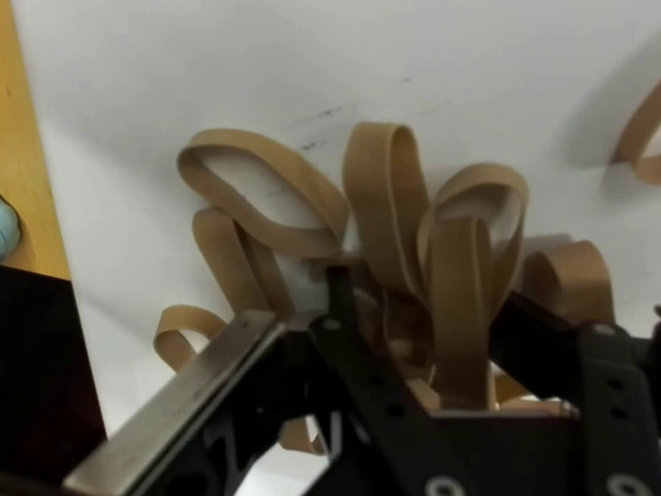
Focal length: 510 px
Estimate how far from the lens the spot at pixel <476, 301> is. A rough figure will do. 131 millimetres
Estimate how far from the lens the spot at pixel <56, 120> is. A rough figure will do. 148 millimetres
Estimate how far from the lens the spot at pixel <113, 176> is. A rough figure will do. 158 millimetres
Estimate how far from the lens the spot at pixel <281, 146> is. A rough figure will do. 142 millimetres
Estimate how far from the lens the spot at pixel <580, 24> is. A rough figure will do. 113 millimetres
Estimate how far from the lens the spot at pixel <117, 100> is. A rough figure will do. 143 millimetres
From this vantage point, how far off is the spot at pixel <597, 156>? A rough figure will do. 130 millimetres
